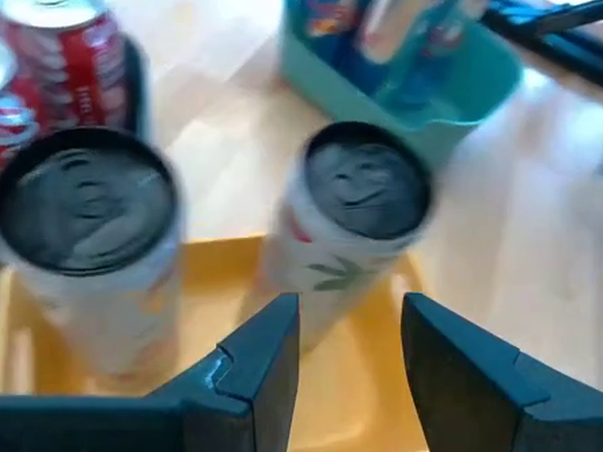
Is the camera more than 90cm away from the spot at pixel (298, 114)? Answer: No
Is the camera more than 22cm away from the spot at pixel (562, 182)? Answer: Yes
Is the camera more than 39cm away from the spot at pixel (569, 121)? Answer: Yes
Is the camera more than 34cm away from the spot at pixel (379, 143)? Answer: No
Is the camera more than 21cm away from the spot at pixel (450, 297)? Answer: Yes
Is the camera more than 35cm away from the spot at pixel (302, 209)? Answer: No
